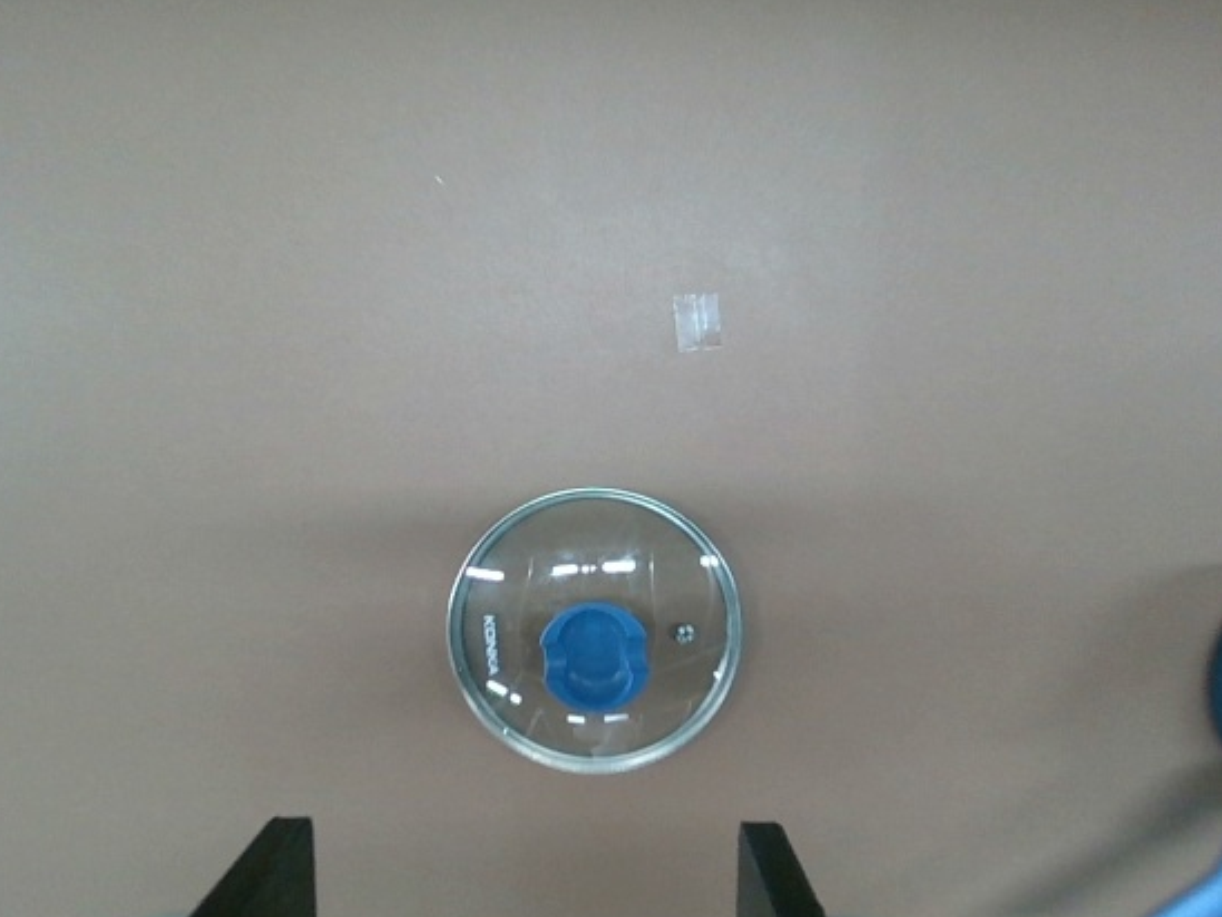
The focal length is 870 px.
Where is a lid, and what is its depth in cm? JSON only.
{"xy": [592, 614], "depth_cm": 45.1}
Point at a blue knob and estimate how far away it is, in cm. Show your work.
Location: (598, 668)
Endpoints: (594, 603), (594, 708)
Apparent size = 708 - 603 = 105 px
Real size: about 5.7 cm
Depth = focal length * real size / apparent size = 870 * 5.7 / 105 = 47.2 cm
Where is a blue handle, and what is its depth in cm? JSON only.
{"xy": [1211, 909], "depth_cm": 43.1}
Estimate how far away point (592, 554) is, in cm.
49.8
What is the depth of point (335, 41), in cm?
45.4
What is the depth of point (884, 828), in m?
0.524
